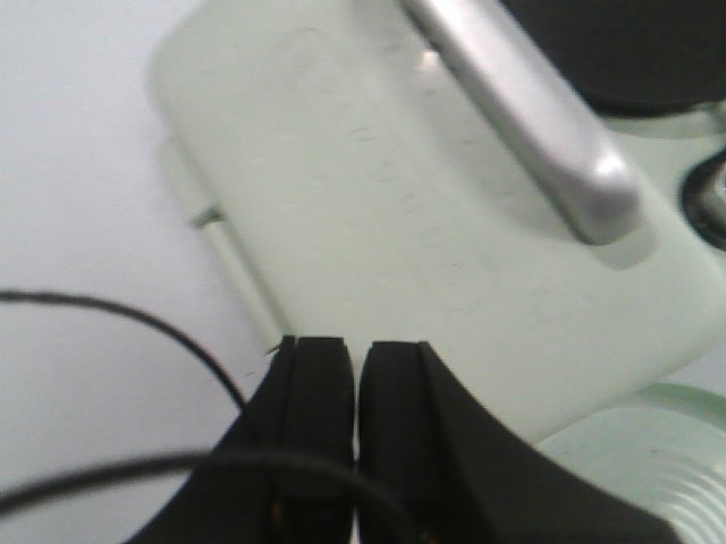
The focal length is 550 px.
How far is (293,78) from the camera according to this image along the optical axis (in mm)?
255

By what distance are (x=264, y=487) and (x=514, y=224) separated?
166 mm

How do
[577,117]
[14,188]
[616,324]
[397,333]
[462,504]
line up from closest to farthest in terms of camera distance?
[462,504], [577,117], [616,324], [397,333], [14,188]

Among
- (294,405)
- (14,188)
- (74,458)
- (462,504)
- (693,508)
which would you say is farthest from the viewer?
(14,188)

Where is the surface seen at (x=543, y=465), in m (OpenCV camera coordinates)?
(0.023, 0.028, 0.072)

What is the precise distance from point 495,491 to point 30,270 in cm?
39.6

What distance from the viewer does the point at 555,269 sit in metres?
0.209

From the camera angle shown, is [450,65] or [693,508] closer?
[450,65]

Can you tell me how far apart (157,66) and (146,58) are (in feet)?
0.492

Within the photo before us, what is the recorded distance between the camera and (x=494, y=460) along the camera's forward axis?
0.072 meters

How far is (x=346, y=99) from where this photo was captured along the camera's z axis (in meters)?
0.245

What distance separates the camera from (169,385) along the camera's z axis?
0.344 meters

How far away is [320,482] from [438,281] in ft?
0.509

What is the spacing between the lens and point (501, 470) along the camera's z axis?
7.0 cm

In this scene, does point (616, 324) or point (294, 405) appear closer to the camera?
point (294, 405)

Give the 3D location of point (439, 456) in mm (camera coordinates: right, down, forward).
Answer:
(11, 31, 82)

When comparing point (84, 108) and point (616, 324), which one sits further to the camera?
point (84, 108)

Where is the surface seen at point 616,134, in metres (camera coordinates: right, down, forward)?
(0.128, -0.057, 0.284)

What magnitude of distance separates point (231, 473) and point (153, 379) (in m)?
0.302

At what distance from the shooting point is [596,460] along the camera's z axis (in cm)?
29.5

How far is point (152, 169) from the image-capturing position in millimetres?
388

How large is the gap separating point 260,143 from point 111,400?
0.658 ft

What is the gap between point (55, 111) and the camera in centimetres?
41.2
